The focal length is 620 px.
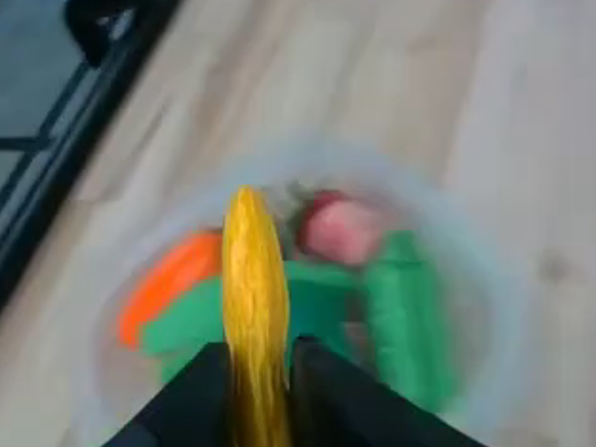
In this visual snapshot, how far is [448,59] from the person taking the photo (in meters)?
0.365

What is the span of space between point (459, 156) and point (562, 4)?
111mm

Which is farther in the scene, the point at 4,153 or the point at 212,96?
the point at 4,153

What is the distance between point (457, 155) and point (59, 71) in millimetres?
2291

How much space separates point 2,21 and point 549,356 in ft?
10.313

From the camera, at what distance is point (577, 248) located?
0.893ft

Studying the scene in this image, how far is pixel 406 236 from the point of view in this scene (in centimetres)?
26.1

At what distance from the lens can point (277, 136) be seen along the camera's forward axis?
0.375 metres

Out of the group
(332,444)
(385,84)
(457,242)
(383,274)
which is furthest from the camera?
(385,84)

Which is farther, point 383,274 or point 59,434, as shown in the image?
point 59,434

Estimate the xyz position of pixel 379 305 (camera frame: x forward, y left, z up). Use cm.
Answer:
(24.6, -3.1, -3.2)

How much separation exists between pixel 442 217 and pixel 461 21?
0.473ft

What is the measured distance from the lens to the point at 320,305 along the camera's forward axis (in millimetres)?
217

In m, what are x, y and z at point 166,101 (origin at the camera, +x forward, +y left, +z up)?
(0.438, 0.095, 0.087)

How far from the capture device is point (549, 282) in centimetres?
26.7

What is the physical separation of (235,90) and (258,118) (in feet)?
0.128

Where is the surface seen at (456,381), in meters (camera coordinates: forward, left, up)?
(0.217, -0.052, -0.054)

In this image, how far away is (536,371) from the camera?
0.809 ft

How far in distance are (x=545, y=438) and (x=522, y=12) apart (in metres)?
0.238

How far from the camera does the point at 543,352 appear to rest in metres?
0.250

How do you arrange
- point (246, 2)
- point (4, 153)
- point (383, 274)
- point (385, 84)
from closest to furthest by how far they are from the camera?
point (383, 274), point (385, 84), point (246, 2), point (4, 153)

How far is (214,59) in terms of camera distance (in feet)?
1.468

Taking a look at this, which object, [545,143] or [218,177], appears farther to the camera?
[218,177]
